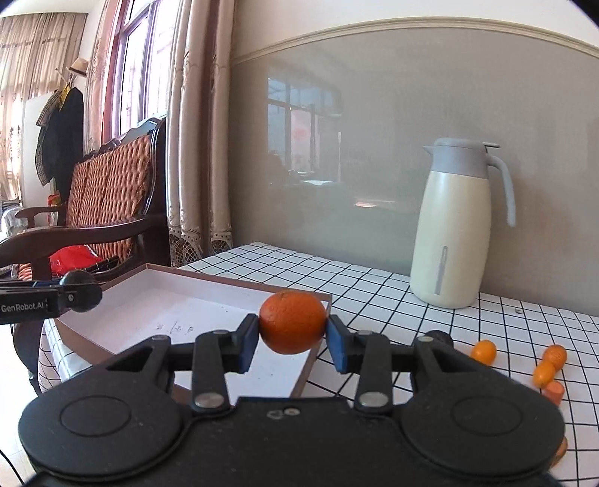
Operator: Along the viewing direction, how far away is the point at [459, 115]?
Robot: about 42.1 cm
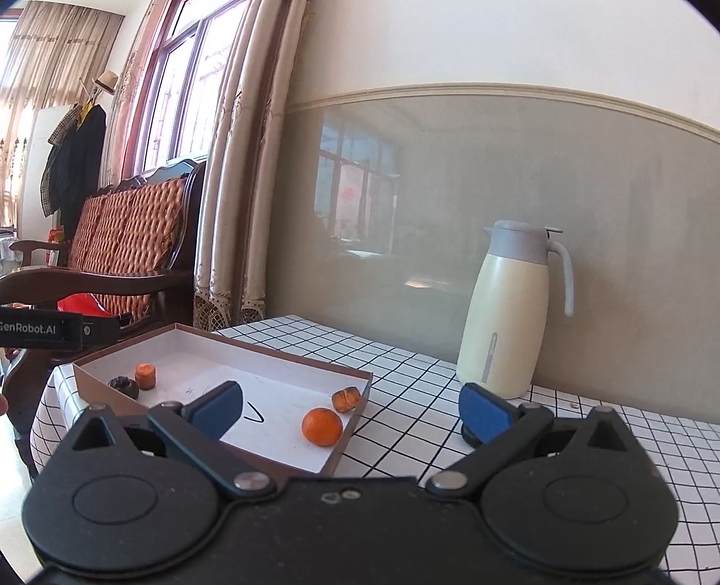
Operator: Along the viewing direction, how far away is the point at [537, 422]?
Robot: about 7.6 cm
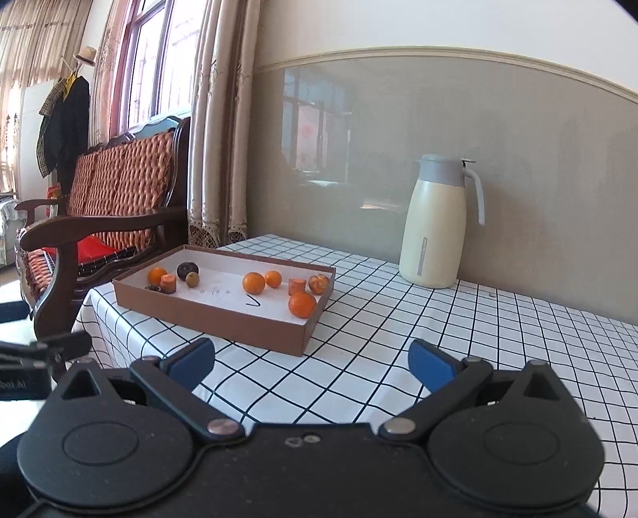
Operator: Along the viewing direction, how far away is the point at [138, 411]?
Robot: about 5.3 cm
